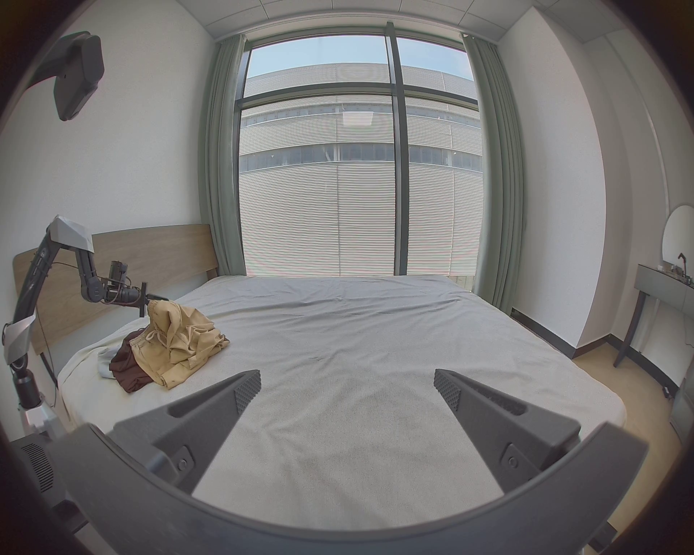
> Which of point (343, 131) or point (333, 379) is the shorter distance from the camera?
point (333, 379)
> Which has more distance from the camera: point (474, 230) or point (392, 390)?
point (474, 230)
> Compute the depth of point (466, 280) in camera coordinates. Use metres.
1.51 metres
